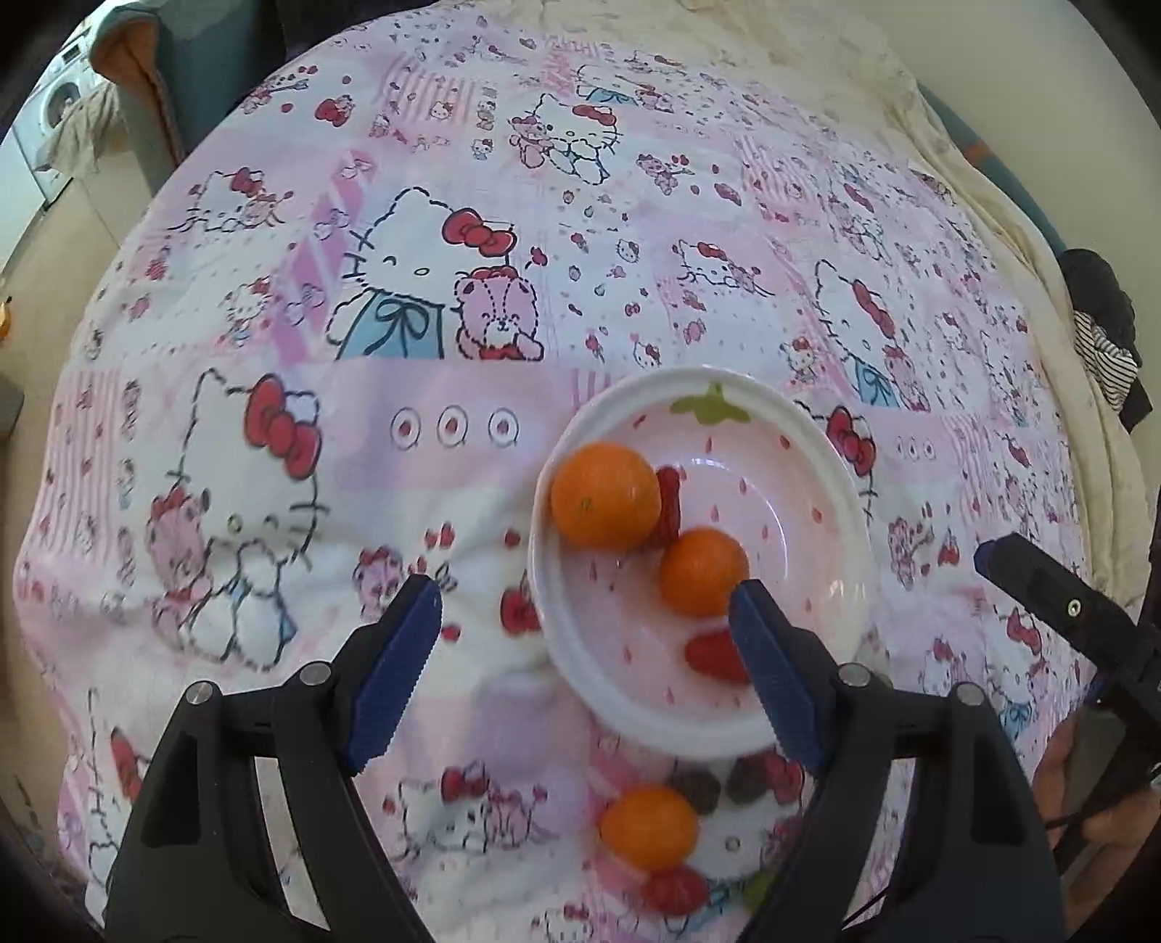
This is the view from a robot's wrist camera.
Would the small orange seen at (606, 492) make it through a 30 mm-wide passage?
No.
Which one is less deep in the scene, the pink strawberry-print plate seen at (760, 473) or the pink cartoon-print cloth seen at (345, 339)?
The pink cartoon-print cloth.
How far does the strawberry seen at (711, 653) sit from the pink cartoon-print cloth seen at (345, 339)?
About 229 mm.
